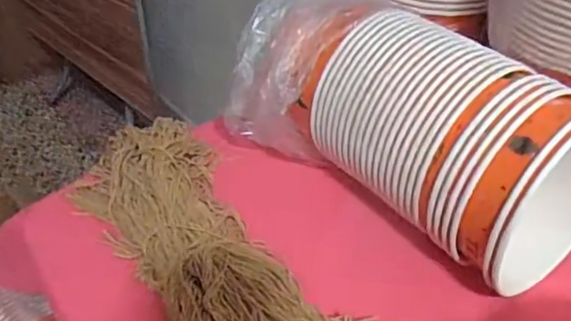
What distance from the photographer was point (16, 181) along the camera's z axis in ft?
5.897

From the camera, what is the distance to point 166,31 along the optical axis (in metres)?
1.538

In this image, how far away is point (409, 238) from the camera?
51.7 centimetres

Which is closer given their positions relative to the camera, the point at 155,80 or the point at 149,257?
the point at 149,257

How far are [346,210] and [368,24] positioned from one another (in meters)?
0.181

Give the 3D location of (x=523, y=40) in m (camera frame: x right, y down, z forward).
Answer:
(0.223, -0.112, 0.516)

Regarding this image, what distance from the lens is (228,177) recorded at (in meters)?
0.580

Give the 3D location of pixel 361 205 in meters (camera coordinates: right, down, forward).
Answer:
(0.076, 0.045, 0.558)

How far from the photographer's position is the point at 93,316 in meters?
0.473

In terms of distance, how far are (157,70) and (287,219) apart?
1.132 metres

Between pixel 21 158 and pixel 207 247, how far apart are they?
5.363 feet

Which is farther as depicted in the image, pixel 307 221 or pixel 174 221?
pixel 307 221

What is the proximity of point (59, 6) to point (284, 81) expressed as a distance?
1922 millimetres

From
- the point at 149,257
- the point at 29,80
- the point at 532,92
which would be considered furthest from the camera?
the point at 29,80

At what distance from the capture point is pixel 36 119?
1.977m

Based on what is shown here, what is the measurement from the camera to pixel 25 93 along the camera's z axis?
1.991m

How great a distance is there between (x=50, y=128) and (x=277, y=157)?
1584mm

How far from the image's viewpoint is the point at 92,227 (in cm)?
51.8

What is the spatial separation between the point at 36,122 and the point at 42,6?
45.2 cm

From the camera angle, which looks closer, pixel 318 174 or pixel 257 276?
pixel 257 276

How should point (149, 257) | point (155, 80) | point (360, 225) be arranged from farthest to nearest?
point (155, 80) > point (360, 225) > point (149, 257)

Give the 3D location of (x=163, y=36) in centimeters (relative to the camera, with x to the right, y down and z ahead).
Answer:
(-33.5, -34.1, 153.7)

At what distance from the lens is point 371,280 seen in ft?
1.607
